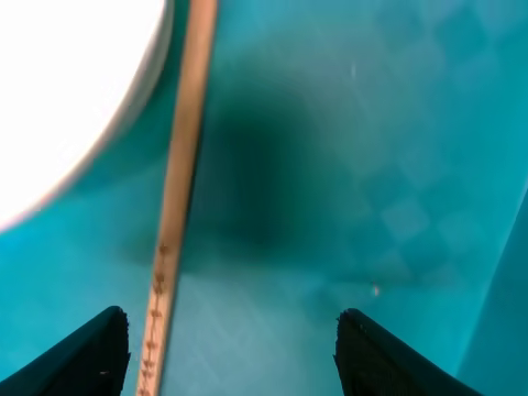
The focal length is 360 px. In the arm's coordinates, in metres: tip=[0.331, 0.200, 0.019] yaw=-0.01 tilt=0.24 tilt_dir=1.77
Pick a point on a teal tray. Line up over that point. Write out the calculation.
Teal tray: at (378, 165)
Spot straight below the gripper: (234, 290)
Gap right in the image ≈ 0.043 m
Gap up in the image ≈ 0.041 m
Image right, in the arm's axes = (cos(yaw), sin(yaw)) = (cos(-0.01), sin(-0.01)) = (1.000, -0.010)
Image up, in the arm's axes = (-sin(yaw), cos(yaw)) = (0.010, 1.000)
Move = gap right * image right + gap up * image up = 0.043 * (1.000, -0.010) + 0.041 * (0.010, 1.000) = (0.043, 0.041) m
New position = tip + move = (0.331, 0.200) + (0.043, 0.041) = (0.374, 0.241) m
Length of the move = sqrt(0.043^2 + 0.041^2) = 0.059 m
Lined up before moving (within 0.02 m)? 0.059 >= 0.02, so no
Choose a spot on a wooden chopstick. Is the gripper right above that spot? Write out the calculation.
Wooden chopstick: at (179, 188)
Spot straight below the gripper: (234, 290)
Gap right in the image ≈ -0.017 m
Gap up in the image ≈ 0.034 m
Image right, in the arm's axes = (cos(yaw), sin(yaw)) = (cos(-0.01), sin(-0.01)) = (1.000, -0.010)
Image up, in the arm's axes = (-sin(yaw), cos(yaw)) = (0.010, 1.000)
Move = gap right * image right + gap up * image up = -0.017 * (1.000, -0.010) + 0.034 * (0.010, 1.000) = (-0.017, 0.034) m
New position = tip + move = (0.331, 0.200) + (-0.017, 0.034) = (0.314, 0.234) m
Length of the move = sqrt((-0.017)^2 + 0.034^2) = 0.038 m
Lined up (within 0.02 m)? 0.038 >= 0.02, so no
